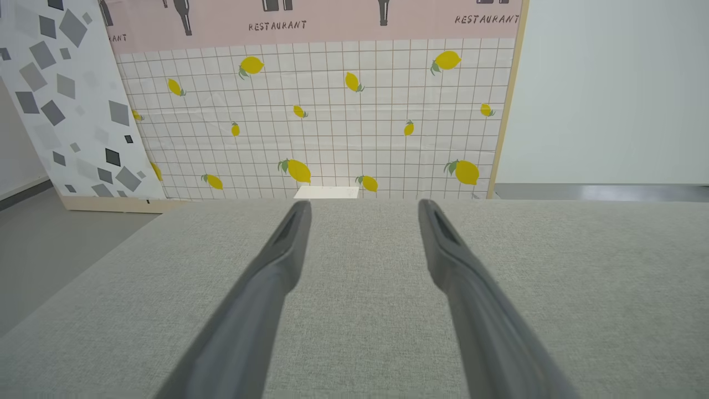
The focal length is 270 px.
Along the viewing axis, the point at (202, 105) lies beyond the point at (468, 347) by 84.4 cm.
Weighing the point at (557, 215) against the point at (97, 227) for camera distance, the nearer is the point at (557, 215).
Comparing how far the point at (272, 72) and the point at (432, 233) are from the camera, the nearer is the point at (432, 233).
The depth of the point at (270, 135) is 94.1 cm.
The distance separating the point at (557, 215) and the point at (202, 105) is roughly 101.6 cm.
